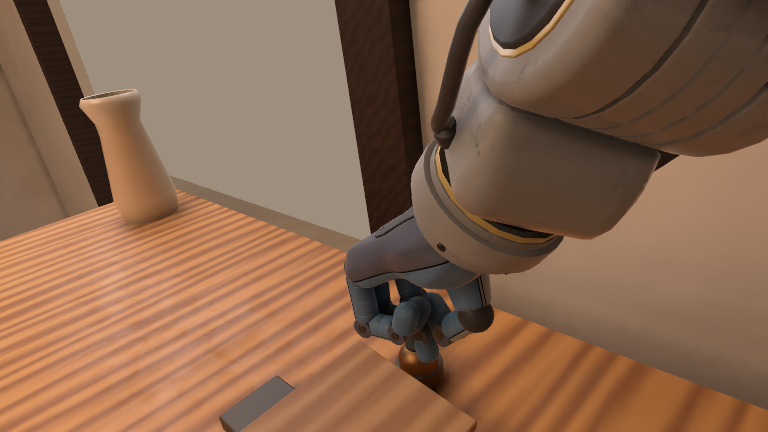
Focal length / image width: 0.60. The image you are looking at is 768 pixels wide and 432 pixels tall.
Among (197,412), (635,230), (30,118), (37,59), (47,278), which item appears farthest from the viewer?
(30,118)

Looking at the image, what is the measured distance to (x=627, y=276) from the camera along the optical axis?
1.782ft

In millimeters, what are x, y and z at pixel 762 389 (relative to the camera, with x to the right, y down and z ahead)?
(397, 182, 489)

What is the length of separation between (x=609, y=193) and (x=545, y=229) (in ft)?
0.076

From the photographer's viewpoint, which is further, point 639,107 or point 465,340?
point 465,340

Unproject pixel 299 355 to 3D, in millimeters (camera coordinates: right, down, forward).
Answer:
(-86, 142, 475)

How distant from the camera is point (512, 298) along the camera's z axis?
678mm

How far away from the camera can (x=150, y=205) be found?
0.854 meters

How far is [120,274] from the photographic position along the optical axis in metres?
0.690

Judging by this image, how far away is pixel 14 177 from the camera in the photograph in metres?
2.759

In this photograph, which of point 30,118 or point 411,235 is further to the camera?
point 30,118

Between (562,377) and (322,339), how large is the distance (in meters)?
0.237

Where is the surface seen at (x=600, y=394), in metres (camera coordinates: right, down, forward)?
(0.178, 0.147, 0.383)

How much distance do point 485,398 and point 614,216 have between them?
11.14 inches

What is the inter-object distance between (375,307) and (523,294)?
44.8 cm

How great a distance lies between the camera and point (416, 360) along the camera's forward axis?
0.405 meters

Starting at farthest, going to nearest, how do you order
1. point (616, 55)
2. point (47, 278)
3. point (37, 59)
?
point (37, 59), point (47, 278), point (616, 55)

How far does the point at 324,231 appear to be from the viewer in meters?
2.928

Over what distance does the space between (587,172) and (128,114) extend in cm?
85.0

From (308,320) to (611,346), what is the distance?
384 mm

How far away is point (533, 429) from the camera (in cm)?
36.1

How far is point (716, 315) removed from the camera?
19.36 inches

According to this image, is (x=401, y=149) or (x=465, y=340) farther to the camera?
(x=401, y=149)
